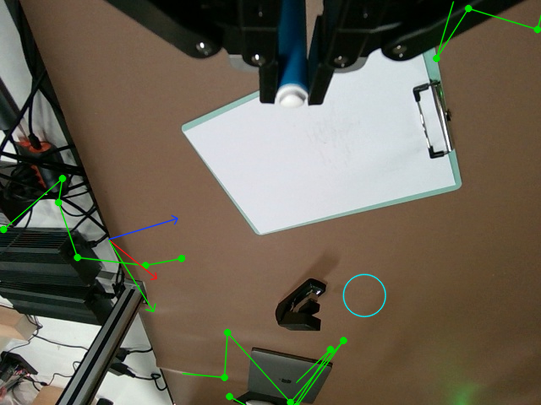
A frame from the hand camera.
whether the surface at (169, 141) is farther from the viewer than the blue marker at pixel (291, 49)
yep
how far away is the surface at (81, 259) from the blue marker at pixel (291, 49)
68.0 cm
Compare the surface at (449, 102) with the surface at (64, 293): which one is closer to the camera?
the surface at (449, 102)
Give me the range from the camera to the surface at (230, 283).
67.2 cm
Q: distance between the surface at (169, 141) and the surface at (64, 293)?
52.4 cm
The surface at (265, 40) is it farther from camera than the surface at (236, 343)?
nope
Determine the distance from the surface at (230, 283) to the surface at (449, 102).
50.4 cm
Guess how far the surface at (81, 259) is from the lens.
66.5 cm
